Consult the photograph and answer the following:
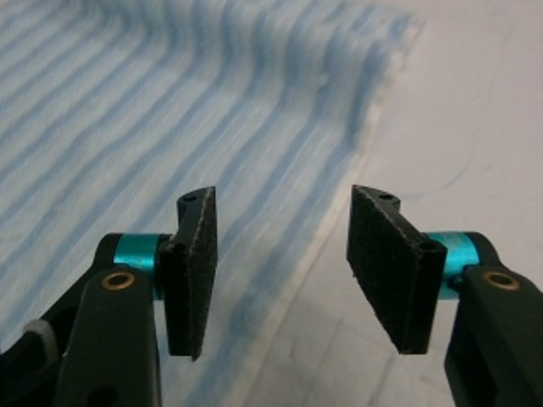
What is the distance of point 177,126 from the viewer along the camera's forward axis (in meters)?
0.180

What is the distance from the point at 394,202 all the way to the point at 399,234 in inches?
0.69

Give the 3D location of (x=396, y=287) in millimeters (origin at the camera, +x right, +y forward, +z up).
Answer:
(26, 79, -18)

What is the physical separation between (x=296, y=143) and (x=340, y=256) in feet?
0.196

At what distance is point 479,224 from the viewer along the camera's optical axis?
0.157 meters

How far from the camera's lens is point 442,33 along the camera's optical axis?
22.1cm

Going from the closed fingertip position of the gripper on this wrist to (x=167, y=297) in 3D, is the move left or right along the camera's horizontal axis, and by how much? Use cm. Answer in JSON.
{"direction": "left", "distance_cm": 2.2}

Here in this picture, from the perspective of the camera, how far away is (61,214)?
152 mm

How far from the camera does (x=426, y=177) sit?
169mm

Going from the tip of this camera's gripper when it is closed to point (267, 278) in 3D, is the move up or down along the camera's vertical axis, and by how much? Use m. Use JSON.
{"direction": "down", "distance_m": 0.021}

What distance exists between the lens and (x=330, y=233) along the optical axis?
15.3cm

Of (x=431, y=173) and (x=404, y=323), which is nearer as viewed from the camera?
(x=404, y=323)

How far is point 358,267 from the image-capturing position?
99 millimetres

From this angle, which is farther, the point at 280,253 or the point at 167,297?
the point at 280,253

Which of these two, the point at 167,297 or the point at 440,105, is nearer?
the point at 167,297

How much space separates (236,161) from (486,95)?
13.4cm

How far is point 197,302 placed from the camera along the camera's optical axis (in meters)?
0.077

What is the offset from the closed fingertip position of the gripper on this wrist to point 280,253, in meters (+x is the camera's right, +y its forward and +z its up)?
(0.003, 0.035, -0.011)

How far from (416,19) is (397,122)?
0.086 metres

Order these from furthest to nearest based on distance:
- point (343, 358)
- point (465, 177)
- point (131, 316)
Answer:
point (465, 177), point (343, 358), point (131, 316)

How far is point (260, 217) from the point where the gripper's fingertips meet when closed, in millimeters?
43

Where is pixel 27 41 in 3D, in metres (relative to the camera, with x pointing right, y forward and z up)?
(-0.149, 0.214, 0.100)

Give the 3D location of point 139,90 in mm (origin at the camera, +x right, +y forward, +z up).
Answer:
(-70, 192, 60)

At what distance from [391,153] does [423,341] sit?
0.372 feet

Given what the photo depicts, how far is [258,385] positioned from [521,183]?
0.141 metres

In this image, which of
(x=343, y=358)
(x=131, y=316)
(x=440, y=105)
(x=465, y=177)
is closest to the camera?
(x=131, y=316)

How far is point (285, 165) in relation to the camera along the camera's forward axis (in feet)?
0.559
